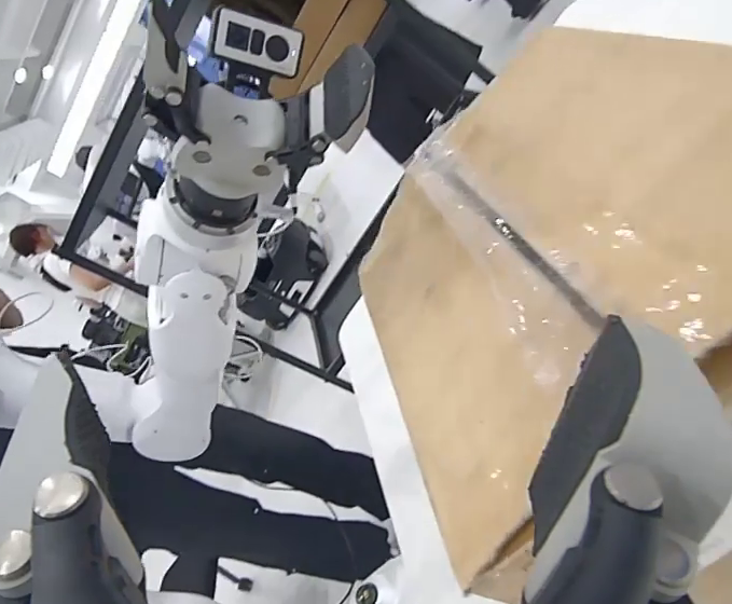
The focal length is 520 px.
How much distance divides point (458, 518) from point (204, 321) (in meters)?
0.303

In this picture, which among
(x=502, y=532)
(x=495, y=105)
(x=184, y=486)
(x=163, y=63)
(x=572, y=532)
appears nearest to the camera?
(x=572, y=532)

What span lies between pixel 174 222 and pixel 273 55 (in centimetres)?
14.8

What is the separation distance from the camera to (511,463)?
224mm

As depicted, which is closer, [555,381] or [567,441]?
[567,441]

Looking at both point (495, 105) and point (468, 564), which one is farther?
point (495, 105)

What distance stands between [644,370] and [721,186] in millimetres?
150

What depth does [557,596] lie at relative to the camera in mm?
63

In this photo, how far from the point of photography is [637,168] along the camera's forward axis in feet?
0.756

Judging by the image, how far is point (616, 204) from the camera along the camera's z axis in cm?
23.0

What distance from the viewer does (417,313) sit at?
34.0cm

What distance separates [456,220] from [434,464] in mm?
151

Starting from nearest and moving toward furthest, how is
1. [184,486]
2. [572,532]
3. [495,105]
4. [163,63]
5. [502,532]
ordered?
[572,532]
[502,532]
[163,63]
[495,105]
[184,486]

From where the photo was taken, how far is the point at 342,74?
1.030 feet

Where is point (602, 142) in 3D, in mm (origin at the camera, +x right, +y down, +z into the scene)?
(119, -78, 259)

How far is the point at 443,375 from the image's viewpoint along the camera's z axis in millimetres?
291

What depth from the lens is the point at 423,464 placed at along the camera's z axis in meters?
0.278

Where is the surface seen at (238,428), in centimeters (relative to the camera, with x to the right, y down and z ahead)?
(-25.3, 26.3, 106.0)

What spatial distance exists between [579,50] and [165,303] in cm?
37.1

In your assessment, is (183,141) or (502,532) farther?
(183,141)

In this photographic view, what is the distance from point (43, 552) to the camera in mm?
67

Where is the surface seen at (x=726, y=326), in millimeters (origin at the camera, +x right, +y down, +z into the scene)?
(115, 9, 164)

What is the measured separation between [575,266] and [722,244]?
2.44 inches
